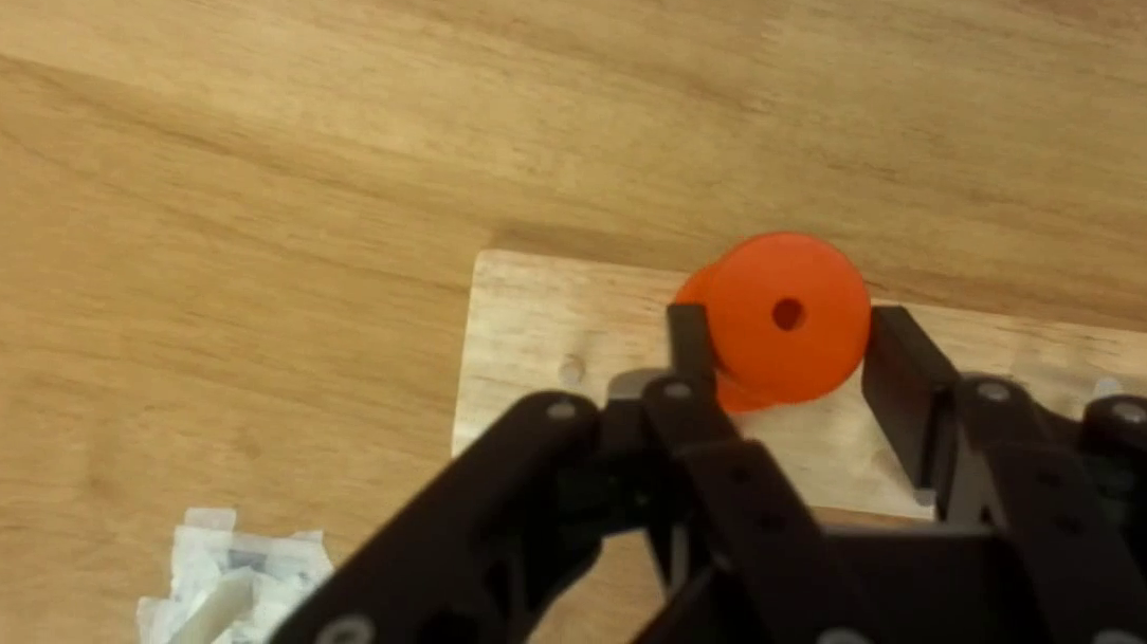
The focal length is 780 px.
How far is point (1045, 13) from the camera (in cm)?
21.1
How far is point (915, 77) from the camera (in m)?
0.209
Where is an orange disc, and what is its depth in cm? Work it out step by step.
Location: (781, 293)
Edge pixels: (748, 240), (816, 398)
Size in pixels = sqrt((816 - 748)^2 + (398 - 240)^2) = 172 px
True size ≈ 3.5 cm
Depth = focal length * true size / size in pixels = 780 * 3.5 / 172 = 15.9 cm
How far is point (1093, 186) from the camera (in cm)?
21.1
